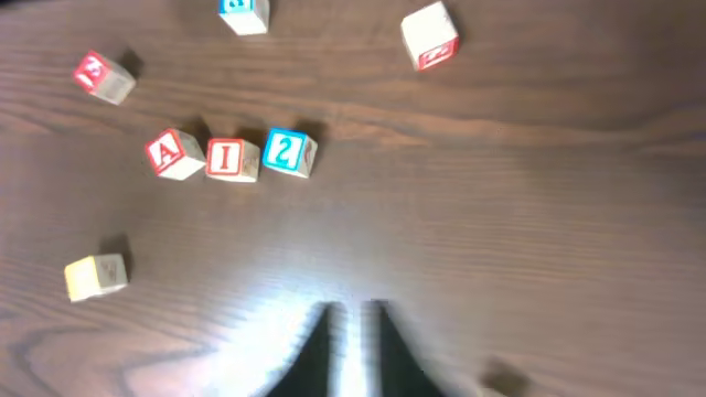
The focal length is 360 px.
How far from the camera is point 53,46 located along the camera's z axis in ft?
1.193

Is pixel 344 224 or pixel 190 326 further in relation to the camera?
pixel 190 326

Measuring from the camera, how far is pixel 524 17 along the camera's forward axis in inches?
10.65

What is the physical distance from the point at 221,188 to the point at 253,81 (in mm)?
98

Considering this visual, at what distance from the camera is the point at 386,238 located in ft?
0.910

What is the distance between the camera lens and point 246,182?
0.306 m

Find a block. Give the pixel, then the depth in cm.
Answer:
(172, 153), 28.7 cm

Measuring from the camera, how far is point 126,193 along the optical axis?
1.083ft

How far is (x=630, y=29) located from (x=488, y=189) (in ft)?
0.498

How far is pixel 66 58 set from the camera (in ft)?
1.177

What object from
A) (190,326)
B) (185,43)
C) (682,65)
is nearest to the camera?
(682,65)

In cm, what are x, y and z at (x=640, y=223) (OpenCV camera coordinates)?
(19.9, 1.8, 24.2)

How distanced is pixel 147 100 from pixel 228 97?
3.35 inches

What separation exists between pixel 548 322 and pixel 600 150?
0.127m

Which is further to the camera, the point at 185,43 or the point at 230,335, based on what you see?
the point at 185,43

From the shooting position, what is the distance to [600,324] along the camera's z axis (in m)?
0.242

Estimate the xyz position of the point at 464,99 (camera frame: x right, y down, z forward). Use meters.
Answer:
(0.088, -0.074, 0.274)

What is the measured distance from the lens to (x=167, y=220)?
31.9 cm
